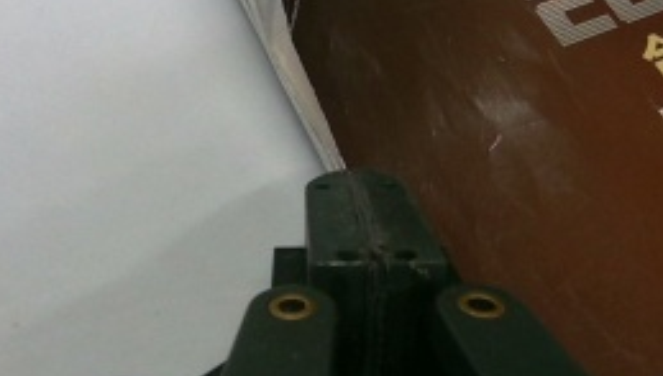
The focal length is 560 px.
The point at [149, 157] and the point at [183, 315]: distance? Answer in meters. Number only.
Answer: 0.037
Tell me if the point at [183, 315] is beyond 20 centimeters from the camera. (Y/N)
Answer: N
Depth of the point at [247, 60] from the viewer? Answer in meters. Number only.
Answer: 0.136
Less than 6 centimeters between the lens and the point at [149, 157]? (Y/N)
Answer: N
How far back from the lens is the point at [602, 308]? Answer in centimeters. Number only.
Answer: 10.8
